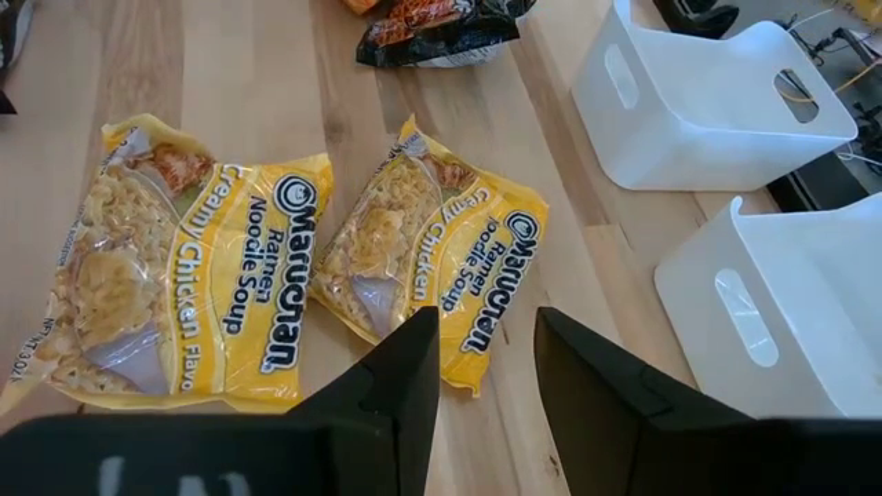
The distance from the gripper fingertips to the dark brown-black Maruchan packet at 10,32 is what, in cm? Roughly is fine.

33 centimetres, roughly.

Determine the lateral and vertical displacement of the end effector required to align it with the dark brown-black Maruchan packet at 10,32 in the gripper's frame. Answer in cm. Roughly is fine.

Go 26 centimetres to the left and 8 centimetres up.

